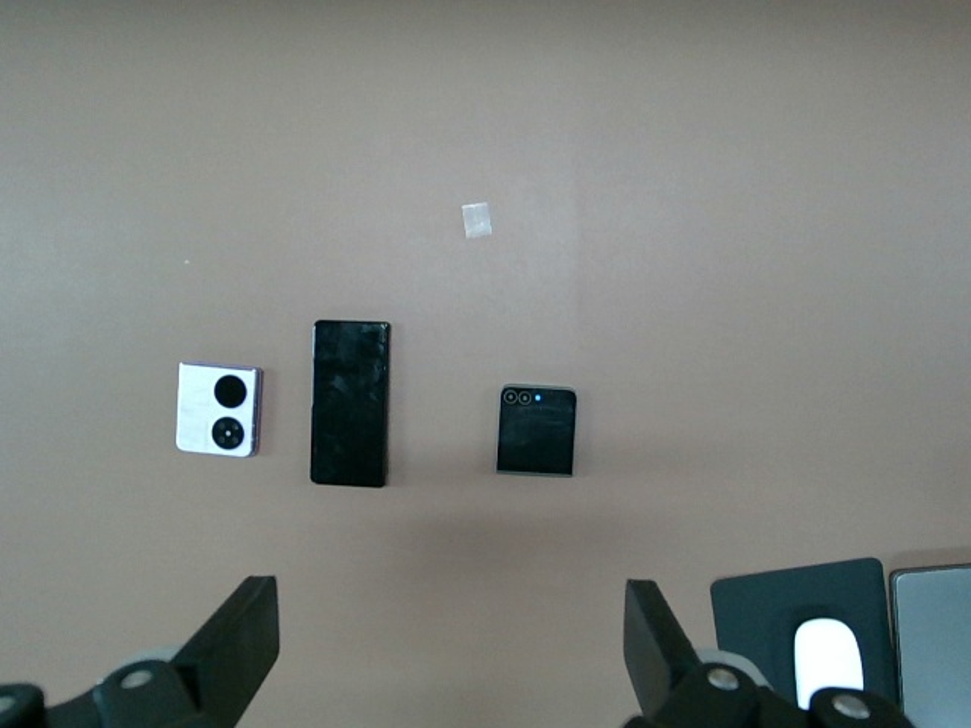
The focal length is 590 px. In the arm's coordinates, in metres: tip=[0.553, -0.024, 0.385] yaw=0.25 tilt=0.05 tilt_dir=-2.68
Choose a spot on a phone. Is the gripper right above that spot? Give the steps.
Phone: pixel (352, 349)
Where the gripper would land: (501, 396)
Gap right in the image ≈ -0.138 m
Gap up in the image ≈ 0.047 m
Image right, in the arm's axes = (cos(yaw), sin(yaw)) = (cos(0.25), sin(0.25)) = (0.969, 0.247)
Image up, in the arm's axes = (-sin(yaw), cos(yaw)) = (-0.247, 0.969)
Move = gap right * image right + gap up * image up = -0.138 * (0.969, 0.247) + 0.047 * (-0.247, 0.969) = (-0.145, 0.011) m
Goal = tip + move = (0.553, -0.024) + (-0.145, 0.011) = (0.408, -0.013) m
Length of the move = sqrt((-0.145)^2 + 0.011^2) = 0.145 m
Lined up (within 0.02 m)? 0.145 >= 0.02, so no
